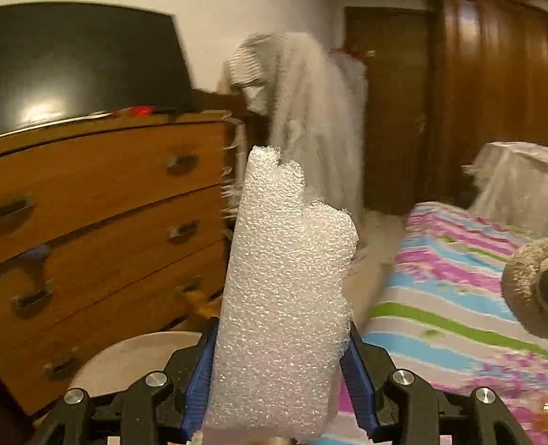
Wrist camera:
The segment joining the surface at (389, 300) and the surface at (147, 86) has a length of 0.91 meters.
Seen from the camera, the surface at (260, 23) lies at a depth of 1.41 meters.
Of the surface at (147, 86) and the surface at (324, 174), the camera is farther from the surface at (324, 174).
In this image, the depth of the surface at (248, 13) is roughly 1.30 meters.
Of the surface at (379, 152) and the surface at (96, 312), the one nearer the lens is the surface at (96, 312).
